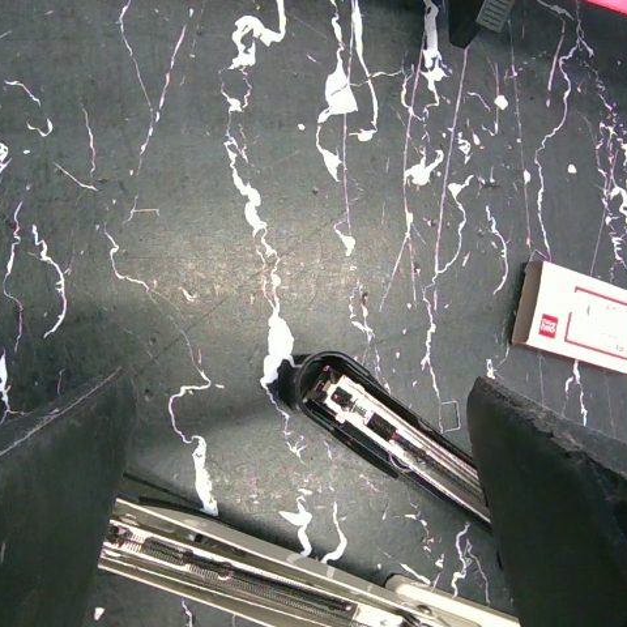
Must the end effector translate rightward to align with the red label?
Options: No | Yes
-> Yes
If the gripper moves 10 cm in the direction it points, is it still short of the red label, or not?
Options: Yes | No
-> No
